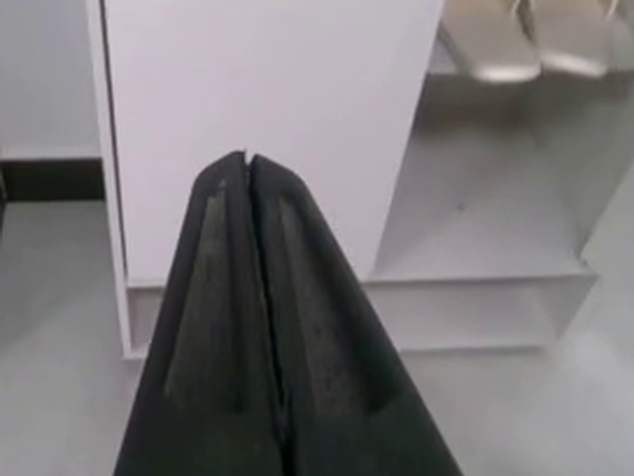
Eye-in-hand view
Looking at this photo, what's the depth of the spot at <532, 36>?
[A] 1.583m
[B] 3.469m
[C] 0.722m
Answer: C
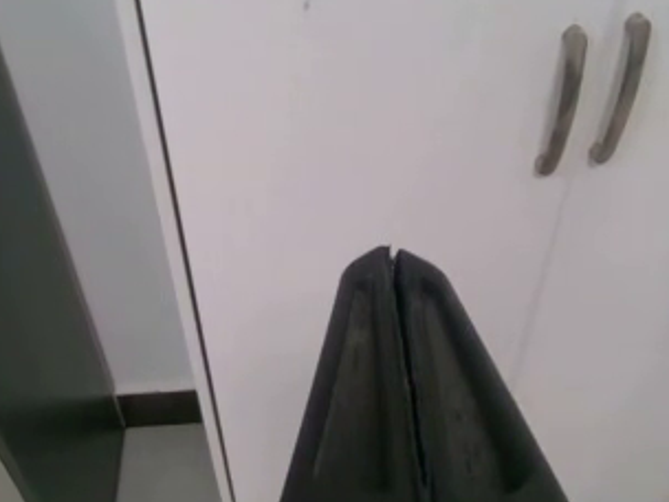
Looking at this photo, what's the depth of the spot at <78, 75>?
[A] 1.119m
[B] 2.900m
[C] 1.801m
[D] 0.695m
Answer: D
